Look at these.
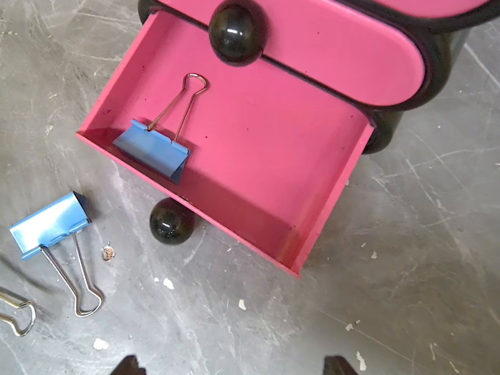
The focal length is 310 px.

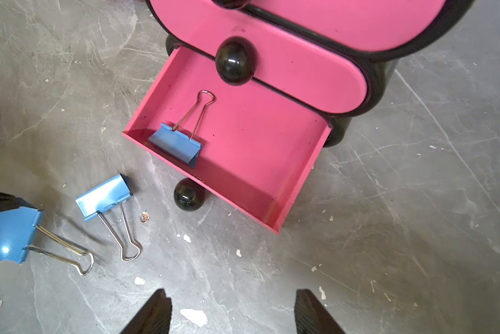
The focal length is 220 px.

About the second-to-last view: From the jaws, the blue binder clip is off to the left as seen in the photo.
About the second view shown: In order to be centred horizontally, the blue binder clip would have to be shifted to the right.
